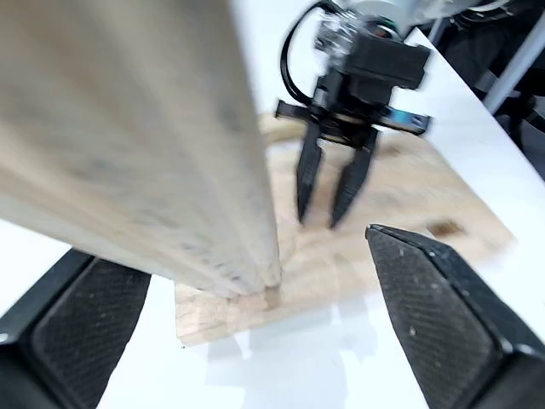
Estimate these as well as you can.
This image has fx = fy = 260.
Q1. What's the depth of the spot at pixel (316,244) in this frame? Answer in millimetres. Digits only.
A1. 210

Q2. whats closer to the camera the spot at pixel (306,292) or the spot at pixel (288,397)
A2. spot at pixel (288,397)

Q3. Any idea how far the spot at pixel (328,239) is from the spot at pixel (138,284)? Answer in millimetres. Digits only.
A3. 160

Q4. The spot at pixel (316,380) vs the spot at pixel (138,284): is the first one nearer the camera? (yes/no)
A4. No

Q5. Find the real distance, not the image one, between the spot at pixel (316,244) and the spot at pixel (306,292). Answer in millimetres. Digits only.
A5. 40

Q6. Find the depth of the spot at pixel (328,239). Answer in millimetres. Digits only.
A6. 212

